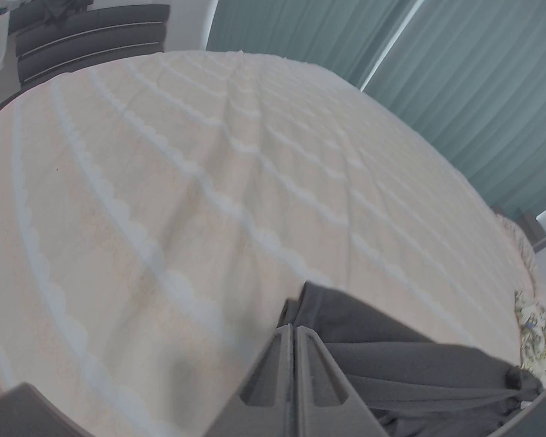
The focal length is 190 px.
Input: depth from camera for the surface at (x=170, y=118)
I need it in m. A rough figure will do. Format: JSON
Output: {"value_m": 0.23}
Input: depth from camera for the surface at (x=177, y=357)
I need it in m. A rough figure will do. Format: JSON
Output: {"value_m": 0.09}
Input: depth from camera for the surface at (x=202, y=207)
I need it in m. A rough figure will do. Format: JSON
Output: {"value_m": 0.16}
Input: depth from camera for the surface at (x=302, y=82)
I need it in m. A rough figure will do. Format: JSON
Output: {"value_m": 0.54}
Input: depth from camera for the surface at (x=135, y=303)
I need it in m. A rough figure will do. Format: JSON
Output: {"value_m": 0.10}
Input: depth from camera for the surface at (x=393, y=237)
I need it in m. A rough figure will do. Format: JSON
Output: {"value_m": 0.23}
